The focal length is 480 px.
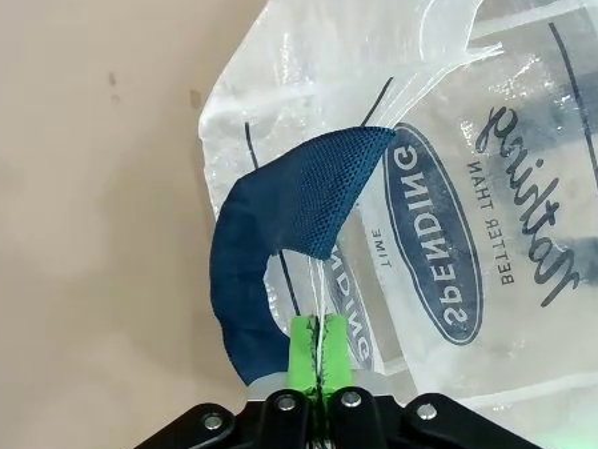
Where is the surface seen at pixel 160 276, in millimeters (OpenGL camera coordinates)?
(-94, -35, -316)

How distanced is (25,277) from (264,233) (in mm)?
200

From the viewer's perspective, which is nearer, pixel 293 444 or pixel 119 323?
pixel 293 444

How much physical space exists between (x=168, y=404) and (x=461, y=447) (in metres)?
0.27

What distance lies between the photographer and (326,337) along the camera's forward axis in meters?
0.13

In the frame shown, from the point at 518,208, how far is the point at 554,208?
0.02 m

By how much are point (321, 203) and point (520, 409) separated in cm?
19.5

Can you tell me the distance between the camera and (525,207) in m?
0.22

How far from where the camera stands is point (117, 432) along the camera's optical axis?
29.8 centimetres

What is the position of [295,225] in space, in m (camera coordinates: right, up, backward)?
(-0.001, 0.000, -0.155)

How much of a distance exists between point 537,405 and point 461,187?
13.9 centimetres

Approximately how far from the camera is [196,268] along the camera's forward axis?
0.33 m

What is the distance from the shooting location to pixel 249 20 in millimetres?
343

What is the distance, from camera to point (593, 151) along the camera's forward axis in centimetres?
19.3

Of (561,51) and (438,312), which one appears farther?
(438,312)

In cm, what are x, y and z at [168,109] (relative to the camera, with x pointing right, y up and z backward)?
(-9.1, 7.9, -31.9)

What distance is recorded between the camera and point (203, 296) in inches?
12.88

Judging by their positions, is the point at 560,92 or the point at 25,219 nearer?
the point at 560,92

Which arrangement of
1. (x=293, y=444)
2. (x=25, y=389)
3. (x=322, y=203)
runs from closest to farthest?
(x=293, y=444)
(x=322, y=203)
(x=25, y=389)

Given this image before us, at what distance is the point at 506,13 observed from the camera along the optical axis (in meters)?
0.19

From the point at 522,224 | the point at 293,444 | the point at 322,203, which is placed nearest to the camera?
the point at 293,444

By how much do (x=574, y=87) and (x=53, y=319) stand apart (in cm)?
32.7

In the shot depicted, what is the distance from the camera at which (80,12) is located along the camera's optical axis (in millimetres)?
291
